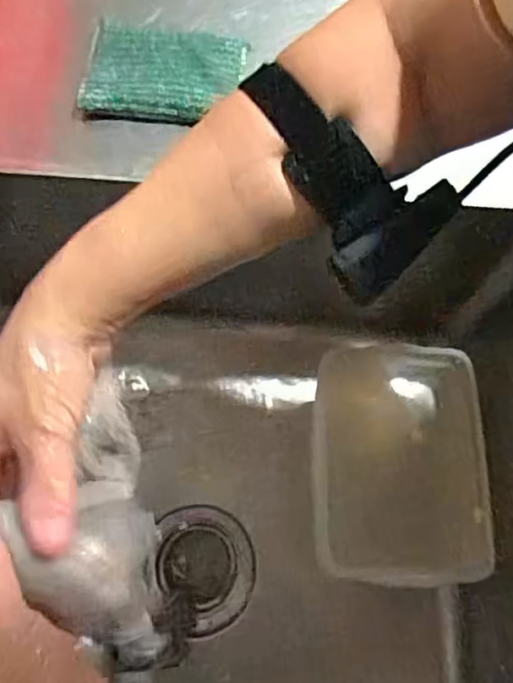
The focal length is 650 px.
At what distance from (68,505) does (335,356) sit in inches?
15.52

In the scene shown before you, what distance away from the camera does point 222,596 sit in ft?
2.135

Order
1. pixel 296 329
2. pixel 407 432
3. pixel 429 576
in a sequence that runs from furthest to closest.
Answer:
pixel 296 329
pixel 407 432
pixel 429 576

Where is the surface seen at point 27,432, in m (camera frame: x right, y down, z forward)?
(-0.103, 0.040, 0.294)

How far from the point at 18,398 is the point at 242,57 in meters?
0.317

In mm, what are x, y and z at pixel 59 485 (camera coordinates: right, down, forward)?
(-88, 62, 292)

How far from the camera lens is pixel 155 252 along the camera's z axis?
0.301 m

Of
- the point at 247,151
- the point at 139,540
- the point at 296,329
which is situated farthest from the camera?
the point at 296,329

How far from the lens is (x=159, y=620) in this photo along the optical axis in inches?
24.64

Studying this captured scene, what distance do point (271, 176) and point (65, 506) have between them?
0.564ft

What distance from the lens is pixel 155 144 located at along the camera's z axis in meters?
0.448

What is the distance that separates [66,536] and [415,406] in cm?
39.5

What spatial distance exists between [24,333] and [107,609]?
13.1 cm

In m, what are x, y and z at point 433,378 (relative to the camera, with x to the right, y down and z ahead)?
(0.160, 0.031, 0.602)

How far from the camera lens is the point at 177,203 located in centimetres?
29.8

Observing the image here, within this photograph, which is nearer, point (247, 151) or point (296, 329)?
point (247, 151)

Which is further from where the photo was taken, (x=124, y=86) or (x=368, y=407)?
(x=368, y=407)

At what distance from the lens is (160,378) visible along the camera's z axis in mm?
688

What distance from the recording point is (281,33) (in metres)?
0.510

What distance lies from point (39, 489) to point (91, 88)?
29.4cm

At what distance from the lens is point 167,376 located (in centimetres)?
68.9

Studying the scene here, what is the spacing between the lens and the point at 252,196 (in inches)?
11.53

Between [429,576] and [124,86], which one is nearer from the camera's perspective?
[124,86]
